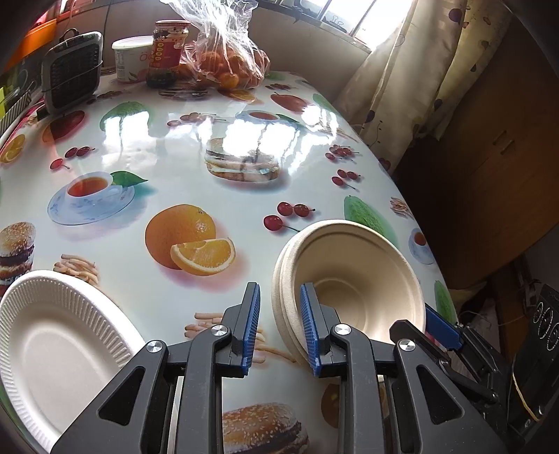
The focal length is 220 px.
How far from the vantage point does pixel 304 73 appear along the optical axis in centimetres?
56.4

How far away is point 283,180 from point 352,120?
612 mm

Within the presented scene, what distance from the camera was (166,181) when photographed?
0.195m

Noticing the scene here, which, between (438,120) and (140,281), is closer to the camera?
(140,281)

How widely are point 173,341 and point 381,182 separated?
378 mm

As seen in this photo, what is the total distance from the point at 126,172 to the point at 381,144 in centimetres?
60.2

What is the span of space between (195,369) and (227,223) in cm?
15.5

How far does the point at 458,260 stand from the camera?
2.264 feet

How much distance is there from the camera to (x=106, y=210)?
15.4 centimetres

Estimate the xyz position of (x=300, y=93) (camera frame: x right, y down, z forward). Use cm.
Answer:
(5.6, -34.5, 44.0)

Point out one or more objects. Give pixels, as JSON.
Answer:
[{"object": "white tub", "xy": [131, 58]}, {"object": "small black fan heater", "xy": [71, 73]}, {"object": "red-labelled jar", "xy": [169, 52]}]

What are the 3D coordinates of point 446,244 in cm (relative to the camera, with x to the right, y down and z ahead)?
(75.0, 4.3, 73.8)

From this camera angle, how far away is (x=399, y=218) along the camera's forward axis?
30.9cm

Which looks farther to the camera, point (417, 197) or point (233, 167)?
point (417, 197)

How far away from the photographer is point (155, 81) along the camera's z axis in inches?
10.60

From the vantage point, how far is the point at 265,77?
0.453 metres

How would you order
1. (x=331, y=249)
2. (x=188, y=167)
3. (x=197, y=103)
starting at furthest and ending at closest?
1. (x=197, y=103)
2. (x=188, y=167)
3. (x=331, y=249)

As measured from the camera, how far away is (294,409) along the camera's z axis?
131mm
